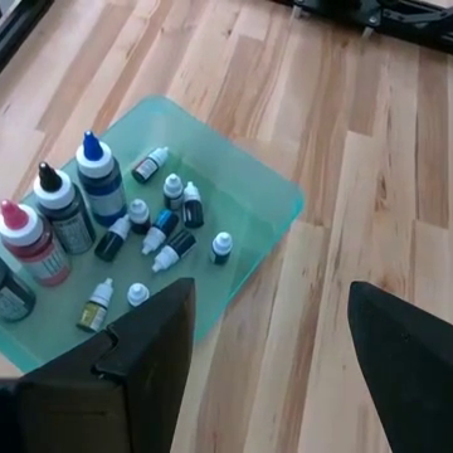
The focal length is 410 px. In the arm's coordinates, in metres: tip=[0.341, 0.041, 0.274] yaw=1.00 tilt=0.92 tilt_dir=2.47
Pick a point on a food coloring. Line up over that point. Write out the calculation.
Food coloring: at (108, 219)
Spot straight below the gripper: (212, 425)
Error right in the image ≈ -0.107 m
Error up in the image ≈ 0.171 m
Image right, in the arm's axes = (cos(yaw), sin(yaw)) = (cos(1.00), sin(1.00)) = (0.540, 0.841)
Image up, in the arm's axes = (-sin(yaw), cos(yaw)) = (-0.841, 0.540)
Move = error right × image right + error up × image up = -0.107 × (0.540, 0.841) + 0.171 × (-0.841, 0.540) = (-0.202, 0.002) m
Target = tip + move = (0.341, 0.041) + (-0.202, 0.002) = (0.139, 0.043) m
Length of the move = √((-0.202)² + 0.002²) = 0.202 m
Lined up to begin with (within 0.02 m)? 0.202 ≥ 0.02, so no
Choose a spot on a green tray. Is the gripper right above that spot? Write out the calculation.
Green tray: at (259, 189)
Spot straight below the gripper: (212, 425)
Error right in the image ≈ 0.036 m
Error up in the image ≈ 0.213 m
Image right, in the arm's axes = (cos(yaw), sin(yaw)) = (cos(1.00), sin(1.00)) = (0.540, 0.841)
Image up, in the arm's axes = (-sin(yaw), cos(yaw)) = (-0.841, 0.540)
Move = error right × image right + error up × image up = 0.036 × (0.540, 0.841) + 0.213 × (-0.841, 0.540) = (-0.160, 0.145) m
Target = tip + move = (0.341, 0.041) + (-0.160, 0.145) = (0.181, 0.186) m
Length of the move = √((-0.160)² + 0.145²) = 0.216 m
Lined up (within 0.02 m)? 0.216 ≥ 0.02, so no
